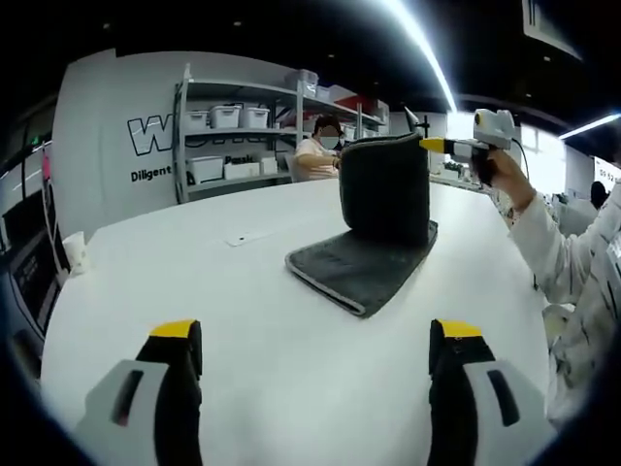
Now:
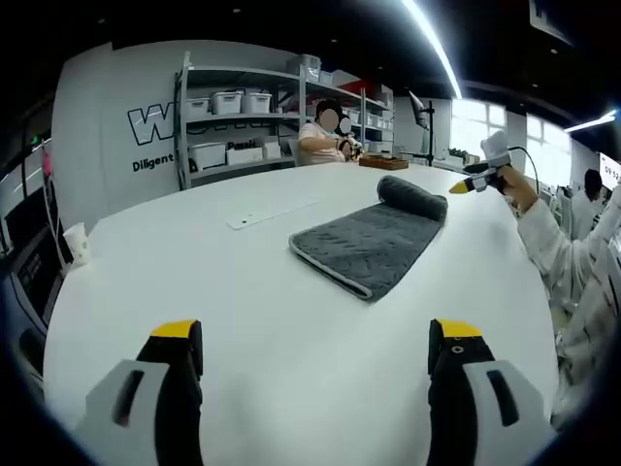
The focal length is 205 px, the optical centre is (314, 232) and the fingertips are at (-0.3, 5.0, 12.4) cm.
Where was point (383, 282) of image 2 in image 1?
[376, 299]
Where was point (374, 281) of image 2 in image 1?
[367, 298]
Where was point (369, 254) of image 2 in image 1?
[362, 272]
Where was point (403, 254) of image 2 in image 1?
[395, 272]
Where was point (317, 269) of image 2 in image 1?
[312, 286]
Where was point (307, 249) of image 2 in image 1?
[302, 267]
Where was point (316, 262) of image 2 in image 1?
[311, 280]
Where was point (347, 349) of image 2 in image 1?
[343, 362]
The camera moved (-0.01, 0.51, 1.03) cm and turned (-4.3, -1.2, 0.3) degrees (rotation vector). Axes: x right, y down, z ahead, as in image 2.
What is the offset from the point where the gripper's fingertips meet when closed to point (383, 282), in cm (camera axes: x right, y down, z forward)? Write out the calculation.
In image 1: (376, 299)
Lens distortion: small
Corrected for the turn = (376, 299) rotated by (4.3, 1.2, -0.3) degrees = (380, 282)
Shift in x = 380 - 383 = -3 px, too small to triangulate
Estimated depth ≈ 22.9 cm
Right of the camera ≈ 8.1 cm
Down from the camera ≈ 6.0 cm
From the fingertips = (right, down, depth) - fingertips = (8.1, 6.0, 22.9) - (-0.3, 5.0, 12.4) = (8.4, 1.0, 10.5) cm
Is that point where the fingertips would close? no
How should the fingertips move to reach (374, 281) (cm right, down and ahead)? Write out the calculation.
In image 1: (367, 298)
Lens distortion: small
Corrected for the turn = (367, 298) rotated by (4.3, 1.2, -0.3) degrees = (371, 281)
Shift in x = 371 - 374 = -3 px, too small to triangulate
Estimated depth ≈ 23.2 cm
Right of the camera ≈ 7.0 cm
Down from the camera ≈ 5.8 cm
From the fingertips = (right, down, depth) - fingertips = (7.0, 5.8, 23.2) - (-0.3, 5.0, 12.4) = (7.3, 0.8, 10.8) cm
Is that point where the fingertips would close? no
